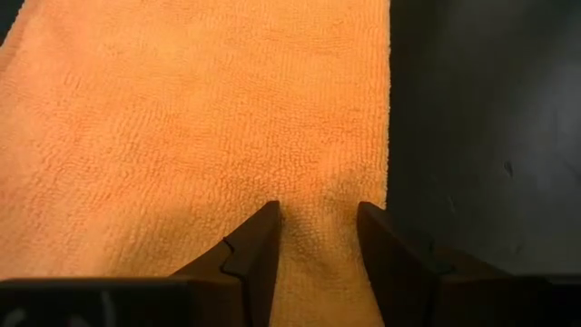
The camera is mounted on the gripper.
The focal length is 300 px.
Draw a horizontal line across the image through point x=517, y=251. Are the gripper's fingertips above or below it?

In the image, the gripper's fingertips are above point x=517, y=251.

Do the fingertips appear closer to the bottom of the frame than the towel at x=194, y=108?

Yes.

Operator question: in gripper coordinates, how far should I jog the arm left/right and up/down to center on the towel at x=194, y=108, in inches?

Shift 1.9 inches to the left and 1.5 inches up.

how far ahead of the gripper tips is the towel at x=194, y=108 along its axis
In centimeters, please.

2.1 centimeters from the fingertips.

